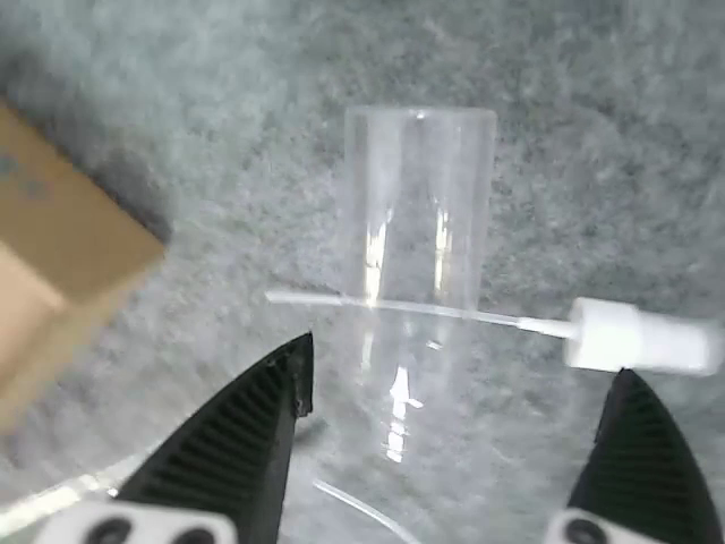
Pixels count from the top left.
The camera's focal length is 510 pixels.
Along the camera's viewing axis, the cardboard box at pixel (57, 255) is 14.2 cm out.
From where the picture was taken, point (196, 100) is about 16.7 cm away.
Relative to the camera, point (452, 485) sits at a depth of 20.9 cm.
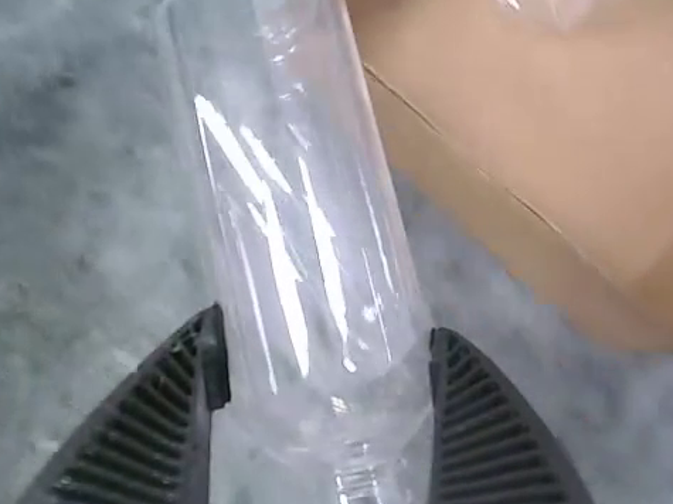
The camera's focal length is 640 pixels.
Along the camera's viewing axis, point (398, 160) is 21.7 cm out.
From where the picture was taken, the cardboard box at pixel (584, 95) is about 22.8 cm away.
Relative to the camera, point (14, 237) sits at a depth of 20.8 cm.
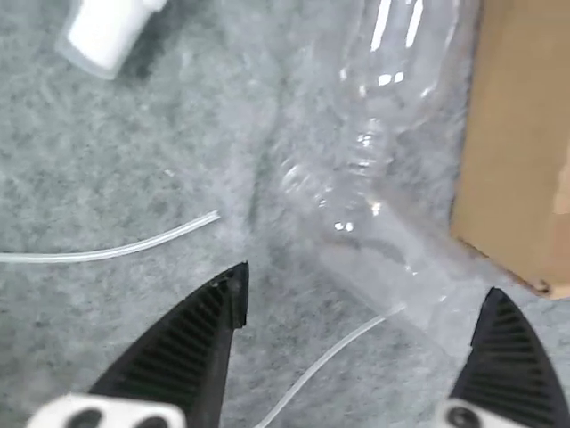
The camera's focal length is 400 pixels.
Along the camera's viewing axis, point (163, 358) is 9.1 cm out.
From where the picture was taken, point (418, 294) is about 20.0 cm away.
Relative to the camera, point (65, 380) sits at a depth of 17.1 cm.
